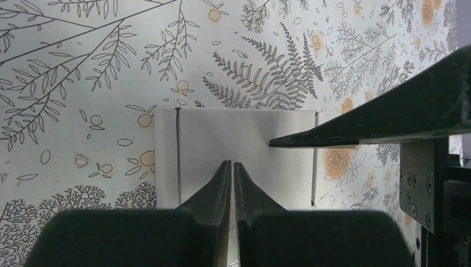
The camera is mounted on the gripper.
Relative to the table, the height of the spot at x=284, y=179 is 25 millimetres.
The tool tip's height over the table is 31 millimetres.
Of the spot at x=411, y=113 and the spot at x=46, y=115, the spot at x=411, y=113 is higher.
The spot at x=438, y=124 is 130 millimetres above the table.
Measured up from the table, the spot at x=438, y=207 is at 121 millimetres.
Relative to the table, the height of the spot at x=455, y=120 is 134 millimetres.
